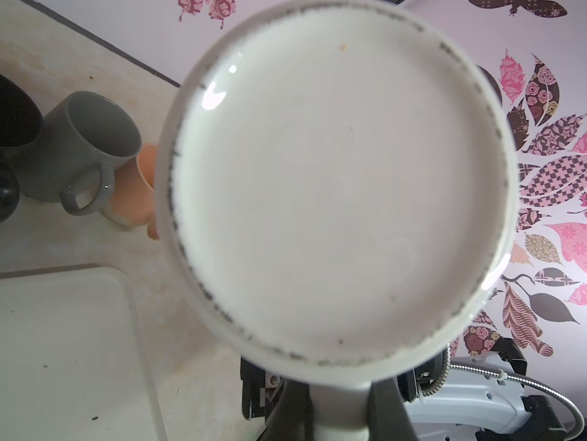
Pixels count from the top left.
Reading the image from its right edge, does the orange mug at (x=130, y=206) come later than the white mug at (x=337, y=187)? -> yes
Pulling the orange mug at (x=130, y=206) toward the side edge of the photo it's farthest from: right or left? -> right
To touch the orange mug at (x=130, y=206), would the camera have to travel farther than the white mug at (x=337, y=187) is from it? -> yes
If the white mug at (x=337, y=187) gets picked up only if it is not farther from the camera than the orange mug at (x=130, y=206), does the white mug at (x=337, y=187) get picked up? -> yes
